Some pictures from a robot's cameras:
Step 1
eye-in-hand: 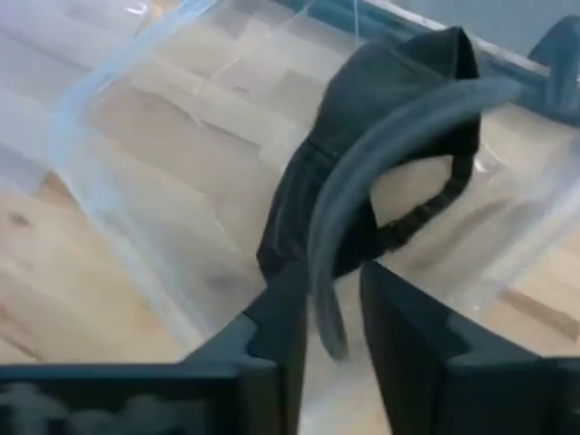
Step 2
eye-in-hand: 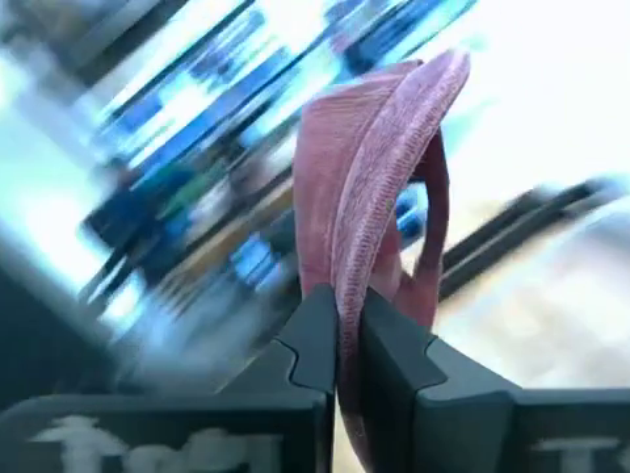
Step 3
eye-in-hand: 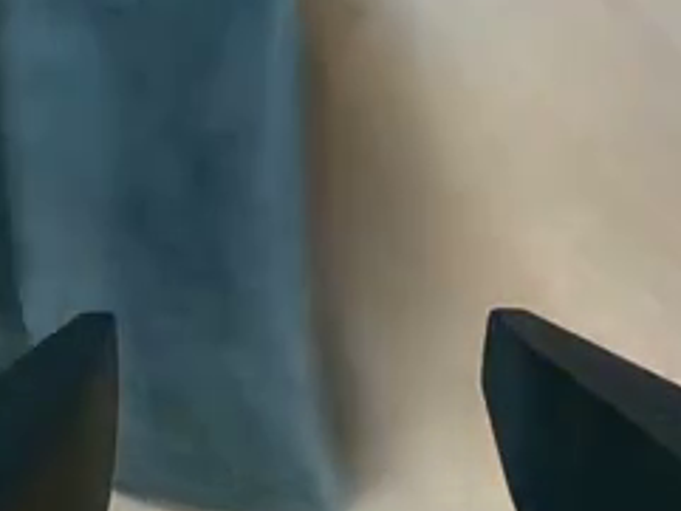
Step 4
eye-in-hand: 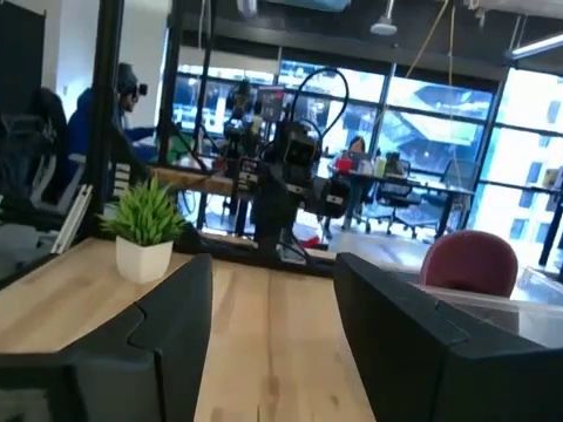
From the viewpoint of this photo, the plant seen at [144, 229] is 56.8 centimetres away.
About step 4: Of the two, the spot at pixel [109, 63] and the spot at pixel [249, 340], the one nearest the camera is the spot at pixel [249, 340].
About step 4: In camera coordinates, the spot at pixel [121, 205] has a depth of 55.9 centimetres.
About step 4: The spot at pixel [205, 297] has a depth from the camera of 8.8 centimetres.
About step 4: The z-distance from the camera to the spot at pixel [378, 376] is 8.3 centimetres.
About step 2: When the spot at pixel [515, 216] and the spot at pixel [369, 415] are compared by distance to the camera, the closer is the spot at pixel [369, 415].
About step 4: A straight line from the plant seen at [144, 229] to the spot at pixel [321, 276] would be 37.3 centimetres long.
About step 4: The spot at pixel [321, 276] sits 78.0 centimetres from the camera.
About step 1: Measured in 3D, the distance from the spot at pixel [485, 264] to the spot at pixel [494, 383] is 28.5 centimetres.
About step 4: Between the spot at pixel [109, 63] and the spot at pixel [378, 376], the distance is 75.9 centimetres.
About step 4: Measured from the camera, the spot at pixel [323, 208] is 59.5 centimetres away.
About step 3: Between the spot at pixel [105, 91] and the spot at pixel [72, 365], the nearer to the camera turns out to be the spot at pixel [72, 365].
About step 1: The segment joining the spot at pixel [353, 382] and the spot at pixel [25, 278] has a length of 27.8 centimetres.
